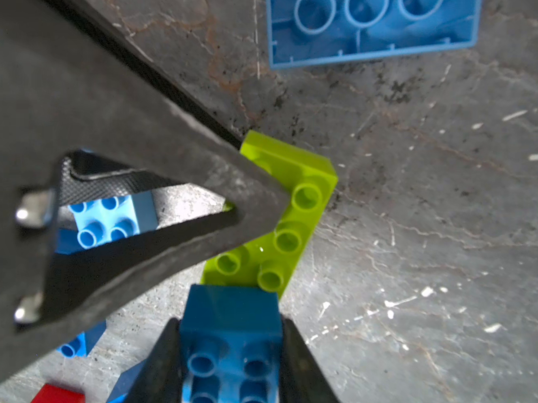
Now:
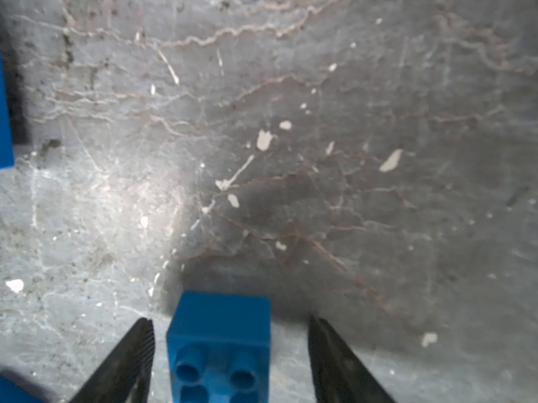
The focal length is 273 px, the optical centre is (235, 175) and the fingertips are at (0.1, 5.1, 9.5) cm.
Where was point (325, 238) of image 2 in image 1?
[434, 352]
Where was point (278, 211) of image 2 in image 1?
[414, 329]
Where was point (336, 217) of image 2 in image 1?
[447, 345]
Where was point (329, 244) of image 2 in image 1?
[434, 356]
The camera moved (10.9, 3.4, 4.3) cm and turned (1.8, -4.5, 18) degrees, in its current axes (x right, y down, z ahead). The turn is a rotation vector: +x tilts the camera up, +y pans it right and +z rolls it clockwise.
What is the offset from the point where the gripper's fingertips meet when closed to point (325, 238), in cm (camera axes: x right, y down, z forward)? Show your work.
In image 1: (434, 352)
Lens distortion: small
With the camera's turn undone = (434, 352) rotated by (-1.8, 4.5, -18) degrees = (525, 297)
Shift in x = 525 - 325 = 200 px
Pixels from centre = 525 - 235 = 290 px
Depth = (focal length * move right - pixels from centre * move ahead) / shift = (273 * 10.9 - 290 * 4.3) / 200 = (2975.7 - 1247) / 200 = 1728.7 / 200 = 8.6 cm
Right of the camera = (x - centre x) * depth / focal length = (325 - 235) * 8.6 / 273 = 2.8 cm
Down from the camera = (y - centre y) * depth / focal length = (238 - 175) * 8.6 / 273 = 2.0 cm
From the fingertips = (right, down, depth) - fingertips = (2.8, 2.0, 8.6) - (0.1, 5.1, 9.5) = (2.7, -3.1, -0.9) cm
Between the fingers? no
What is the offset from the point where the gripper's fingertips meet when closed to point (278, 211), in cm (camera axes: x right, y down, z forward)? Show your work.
In image 1: (414, 329)
Lens distortion: small
With the camera's turn undone = (414, 329) rotated by (-1.8, 4.5, -18) degrees = (494, 279)
Shift in x = 494 - 278 = 216 px
Pixels from centre = 494 - 235 = 259 px
Depth = (focal length * move right - pixels from centre * move ahead) / shift = (273 * 10.9 - 259 * 4.3) / 216 = (2975.7 - 1113.7) / 216 = 1862 / 216 = 8.6 cm
Right of the camera = (x - centre x) * depth / focal length = (278 - 235) * 8.6 / 273 = 1.4 cm
Down from the camera = (y - centre y) * depth / focal length = (211 - 175) * 8.6 / 273 = 1.1 cm
From the fingertips = (right, down, depth) - fingertips = (1.4, 1.1, 8.6) - (0.1, 5.1, 9.5) = (1.3, -4.0, -0.9) cm
Between the fingers? no
